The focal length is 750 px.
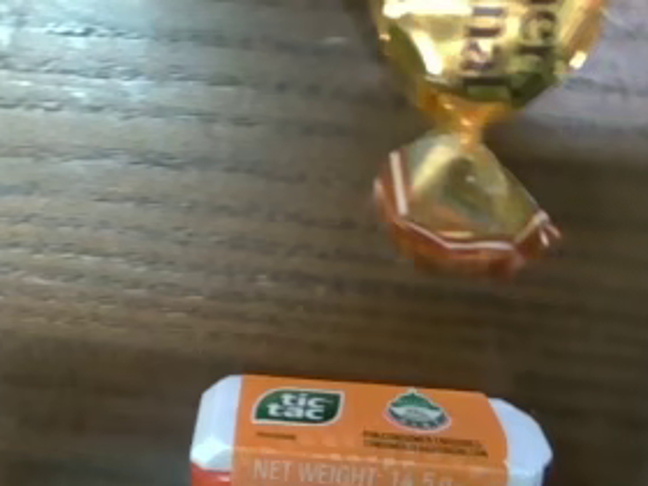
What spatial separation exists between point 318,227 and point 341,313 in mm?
11

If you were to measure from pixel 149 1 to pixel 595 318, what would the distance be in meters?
0.06

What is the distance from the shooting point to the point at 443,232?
7.9cm

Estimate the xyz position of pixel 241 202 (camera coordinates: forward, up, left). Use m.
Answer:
(0.082, 0.004, 0.009)

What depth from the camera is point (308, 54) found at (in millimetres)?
78

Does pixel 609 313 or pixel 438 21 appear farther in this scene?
pixel 609 313

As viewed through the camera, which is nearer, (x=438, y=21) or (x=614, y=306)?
(x=438, y=21)

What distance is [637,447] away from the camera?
98mm

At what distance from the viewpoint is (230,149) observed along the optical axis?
8.0cm

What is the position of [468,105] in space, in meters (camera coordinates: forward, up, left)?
(0.075, 0.013, -0.014)

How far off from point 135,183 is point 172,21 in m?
0.02

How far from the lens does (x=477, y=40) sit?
71 millimetres

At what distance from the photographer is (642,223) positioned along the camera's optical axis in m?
0.09

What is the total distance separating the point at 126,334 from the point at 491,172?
0.04 m

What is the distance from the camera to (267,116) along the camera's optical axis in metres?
0.08

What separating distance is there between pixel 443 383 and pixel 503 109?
3.5 cm

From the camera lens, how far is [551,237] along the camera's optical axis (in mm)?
81

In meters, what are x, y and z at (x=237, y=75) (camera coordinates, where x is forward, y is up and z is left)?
(0.078, 0.017, 0.009)

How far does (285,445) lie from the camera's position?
0.08 metres

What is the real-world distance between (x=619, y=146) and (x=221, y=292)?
0.05m
